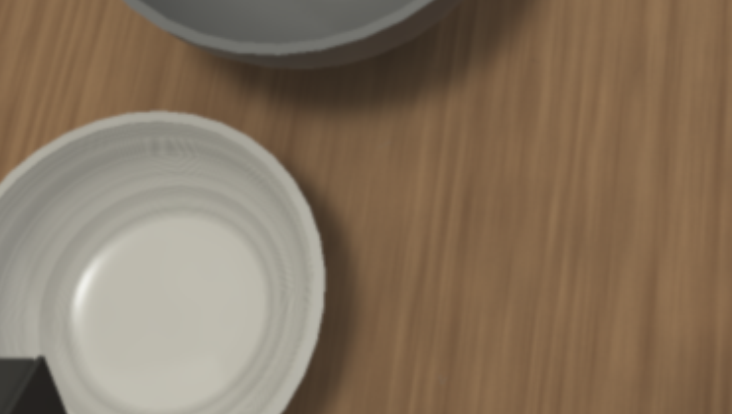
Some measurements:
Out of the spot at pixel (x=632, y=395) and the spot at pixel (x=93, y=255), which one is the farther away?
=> It would be the spot at pixel (x=93, y=255).
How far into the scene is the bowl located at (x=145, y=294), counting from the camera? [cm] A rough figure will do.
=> Its depth is about 28 cm.
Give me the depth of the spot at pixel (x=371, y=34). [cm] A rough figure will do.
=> That's 24 cm.
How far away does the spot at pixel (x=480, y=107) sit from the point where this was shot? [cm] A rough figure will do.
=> Roughly 28 cm from the viewpoint.
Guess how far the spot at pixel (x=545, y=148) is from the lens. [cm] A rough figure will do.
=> Estimated at 27 cm.
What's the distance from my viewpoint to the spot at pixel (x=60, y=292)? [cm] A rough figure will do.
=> Estimated at 29 cm.
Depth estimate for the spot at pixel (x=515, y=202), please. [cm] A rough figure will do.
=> The spot at pixel (x=515, y=202) sits about 27 cm away.
